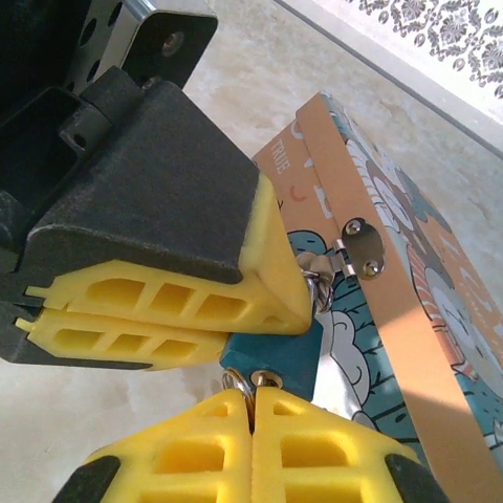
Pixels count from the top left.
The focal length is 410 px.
Trimming one side off the image so that the part of the orange-sided bear-print box at [499, 442] is cut out, which side goes, the left or right?
right
To tow the metal hasp at [358, 257] further from the centre of the photo, which side of it should the rope be tied to, left or right?
right
If you stood where the camera is, facing the same way, which way, right or left, would you turn your head to look straight at the orange-sided bear-print box at [499, 442]?
right
